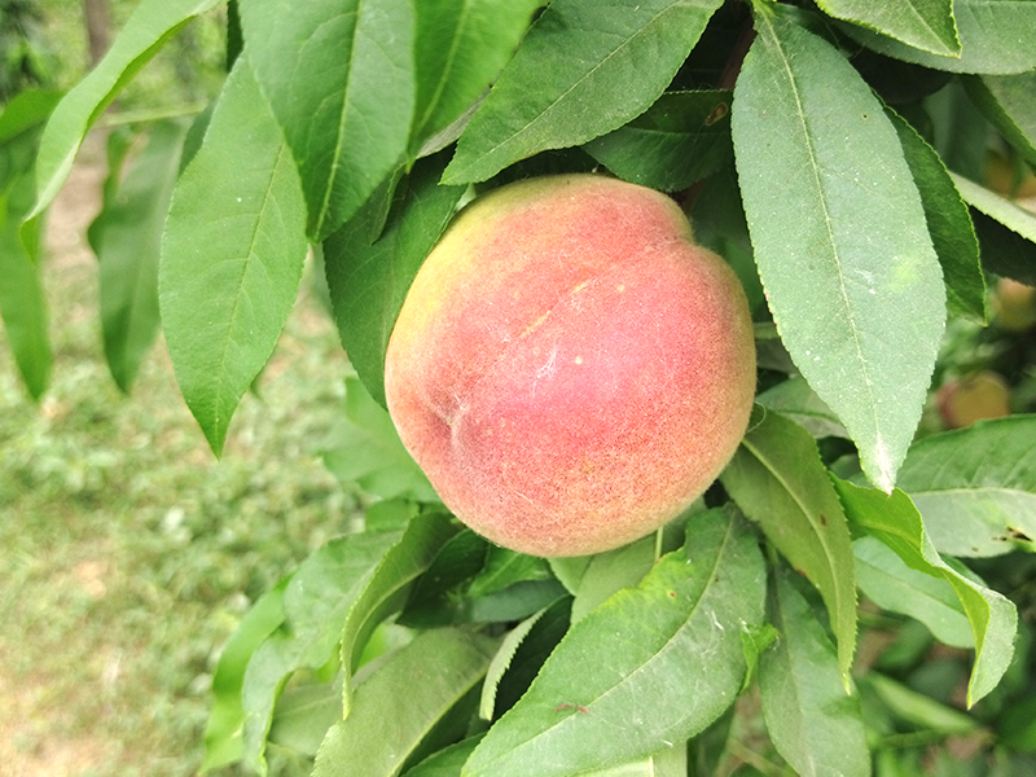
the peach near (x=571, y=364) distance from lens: 266 mm
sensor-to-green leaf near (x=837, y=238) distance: 255 mm
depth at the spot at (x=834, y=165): 260 mm
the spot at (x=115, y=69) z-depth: 283 mm
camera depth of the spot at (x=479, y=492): 281 mm
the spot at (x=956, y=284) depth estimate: 283 mm
